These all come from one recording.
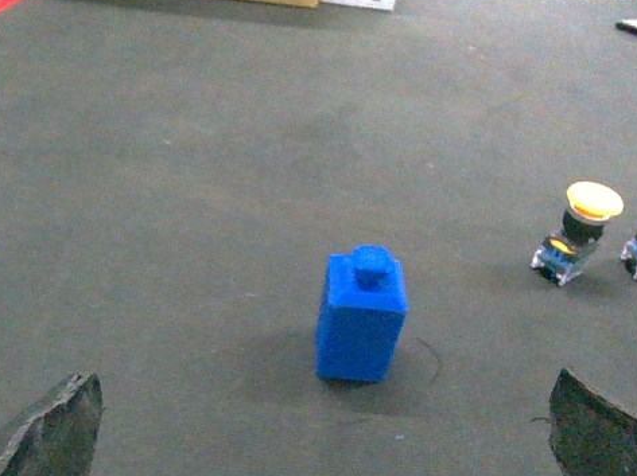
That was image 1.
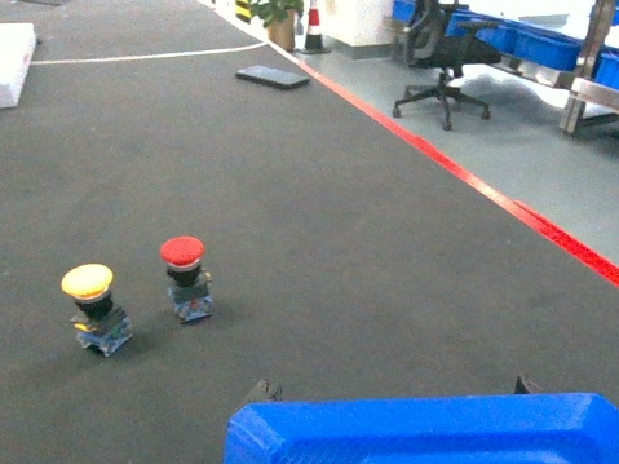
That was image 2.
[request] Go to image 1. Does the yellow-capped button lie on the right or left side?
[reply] Right
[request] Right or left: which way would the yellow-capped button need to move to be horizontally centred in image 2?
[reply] Right
